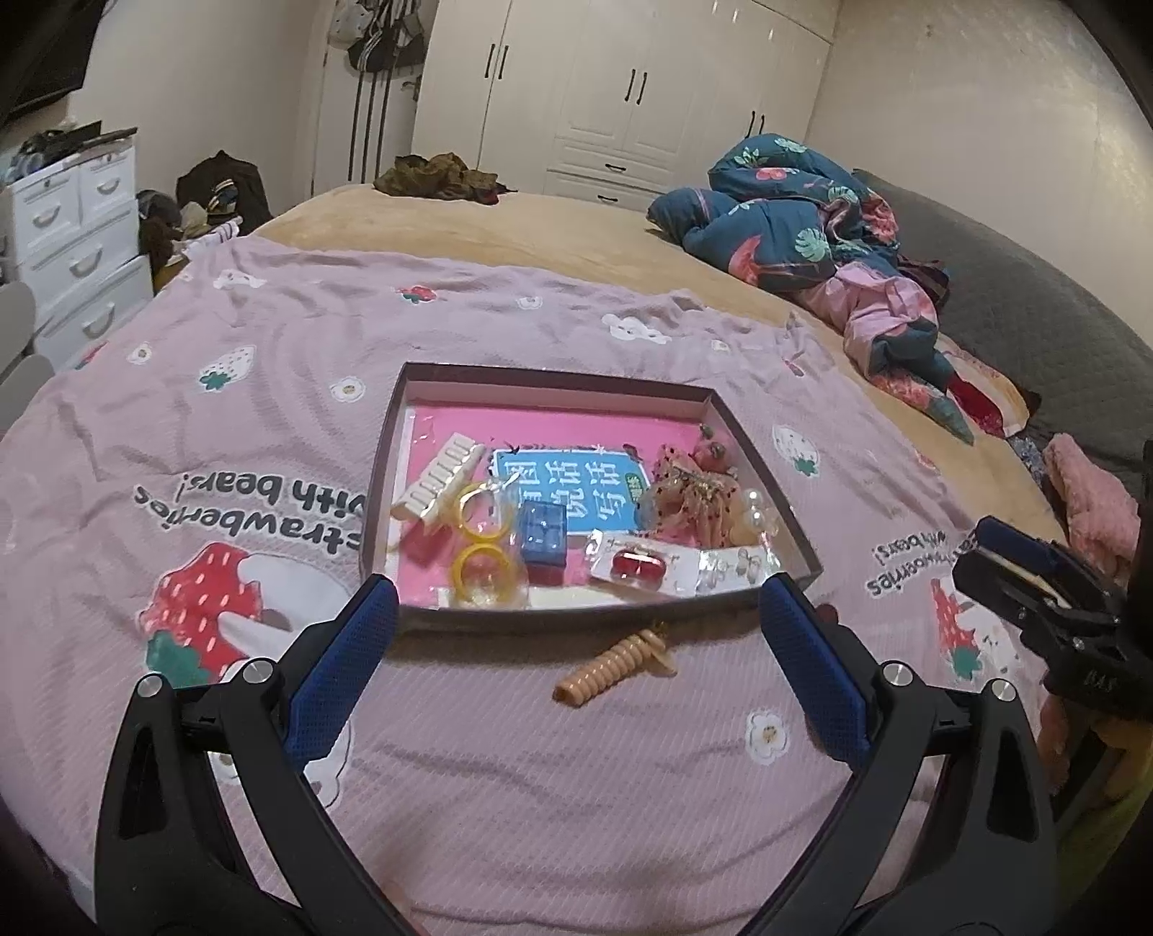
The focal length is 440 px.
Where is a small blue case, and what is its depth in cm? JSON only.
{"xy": [542, 537], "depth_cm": 26.9}
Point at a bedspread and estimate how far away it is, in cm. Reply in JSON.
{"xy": [217, 447], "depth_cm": 26.7}
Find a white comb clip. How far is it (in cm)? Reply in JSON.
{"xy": [437, 481], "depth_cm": 26.5}
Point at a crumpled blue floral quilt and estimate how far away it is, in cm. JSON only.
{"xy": [800, 209], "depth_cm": 96.7}
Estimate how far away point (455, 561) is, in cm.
24.1
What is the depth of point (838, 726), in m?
0.061
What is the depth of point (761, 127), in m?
2.030
